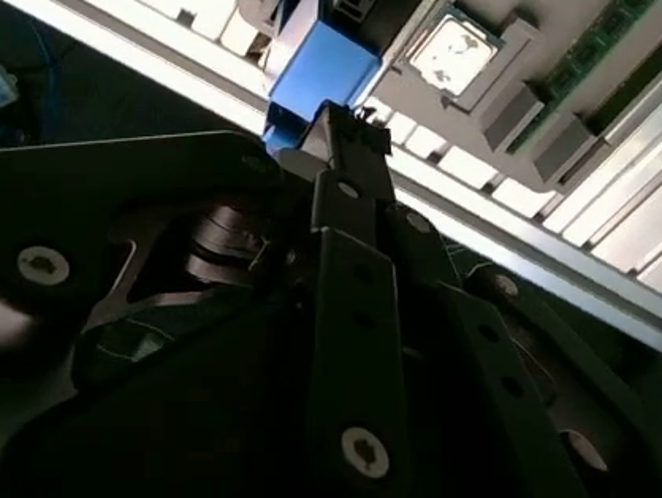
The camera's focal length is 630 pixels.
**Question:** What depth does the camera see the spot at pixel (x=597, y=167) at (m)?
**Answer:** Approximately 0.369 metres.

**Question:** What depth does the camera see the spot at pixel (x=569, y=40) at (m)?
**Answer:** Approximately 0.316 metres.

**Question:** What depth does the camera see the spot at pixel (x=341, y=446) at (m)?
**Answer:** Approximately 0.067 metres.

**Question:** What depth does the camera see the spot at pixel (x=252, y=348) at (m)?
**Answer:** Approximately 0.083 metres.

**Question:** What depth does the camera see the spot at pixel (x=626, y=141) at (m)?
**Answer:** Approximately 0.359 metres.

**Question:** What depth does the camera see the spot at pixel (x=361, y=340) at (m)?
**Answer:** Approximately 0.083 metres.

